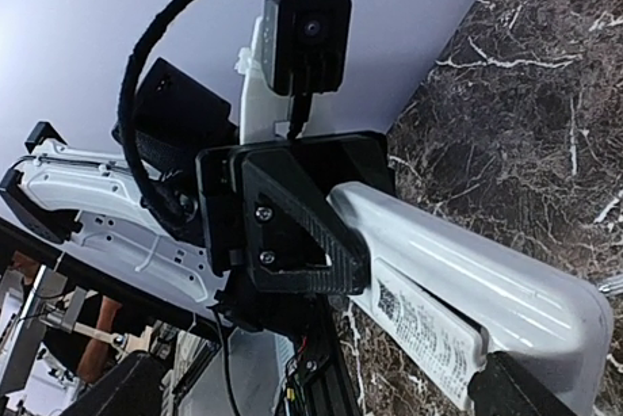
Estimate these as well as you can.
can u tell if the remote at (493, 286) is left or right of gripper Right, judging by the image.
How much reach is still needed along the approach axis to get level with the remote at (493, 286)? Roughly 14 mm ahead of the tips.
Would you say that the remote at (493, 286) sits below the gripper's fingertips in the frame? No.
